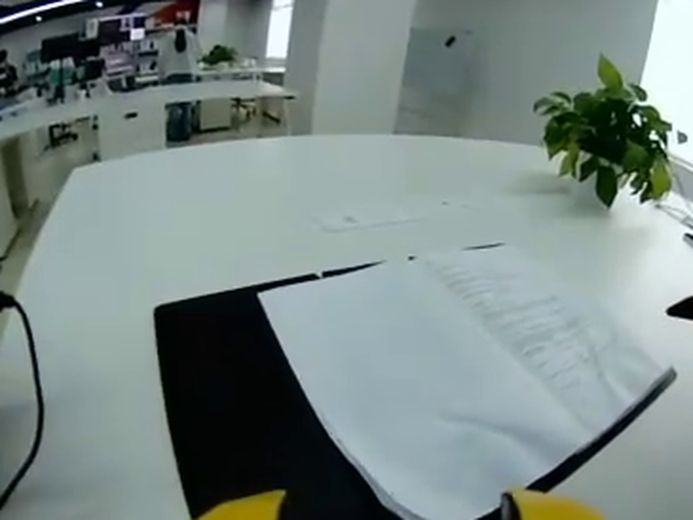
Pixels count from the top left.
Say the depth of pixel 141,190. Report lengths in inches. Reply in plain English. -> It's 26.8 inches away.
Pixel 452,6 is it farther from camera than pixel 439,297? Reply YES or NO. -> YES
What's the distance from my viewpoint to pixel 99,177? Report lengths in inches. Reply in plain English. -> Depth: 30.0 inches.
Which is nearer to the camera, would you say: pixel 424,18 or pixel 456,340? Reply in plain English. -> Pixel 456,340 is in front.
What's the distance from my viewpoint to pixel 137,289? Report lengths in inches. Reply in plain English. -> The camera is 16.1 inches from pixel 137,289.
